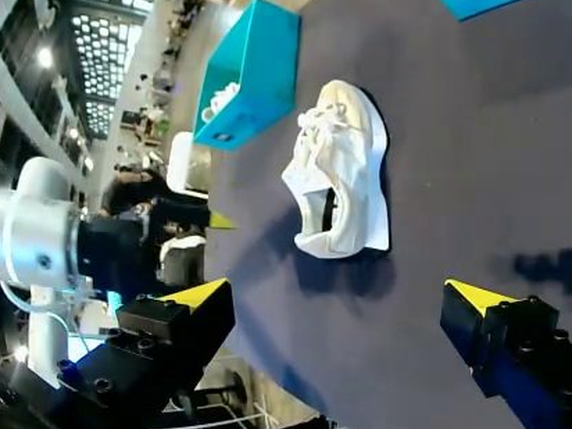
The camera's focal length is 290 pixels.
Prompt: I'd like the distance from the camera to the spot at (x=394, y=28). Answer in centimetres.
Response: 38.7 cm.

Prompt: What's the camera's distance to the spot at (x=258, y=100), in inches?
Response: 23.3 in.

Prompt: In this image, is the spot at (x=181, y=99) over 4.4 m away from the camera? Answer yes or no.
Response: Yes.

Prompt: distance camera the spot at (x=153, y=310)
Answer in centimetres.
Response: 8.0 cm.

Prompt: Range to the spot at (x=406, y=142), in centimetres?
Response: 37.0 cm.

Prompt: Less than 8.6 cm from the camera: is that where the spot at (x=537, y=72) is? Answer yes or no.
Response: No.

